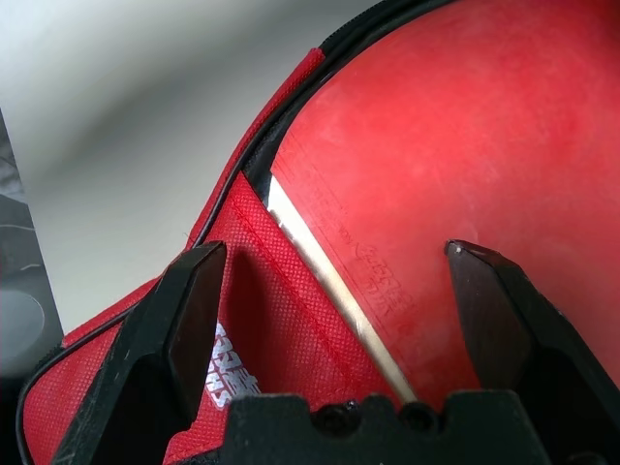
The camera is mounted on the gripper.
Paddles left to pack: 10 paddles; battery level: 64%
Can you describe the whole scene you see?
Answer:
My black gripper fingers are in the foreground, over a red fabric case with black trim and some white printing. A paddle with a smooth red rubber face is partly tucked into the case. Behind them is a plain pale surface, with a darker grey area at the left edge.
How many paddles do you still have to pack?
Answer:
10 paddles.
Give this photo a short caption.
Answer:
A red-faced ping-pong paddle sits partly inside a red fabric case, seen between two black gripper fingers.
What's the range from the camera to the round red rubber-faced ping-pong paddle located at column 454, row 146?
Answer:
0.126 m
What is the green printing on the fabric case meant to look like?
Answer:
The printing on the case is white, not green.
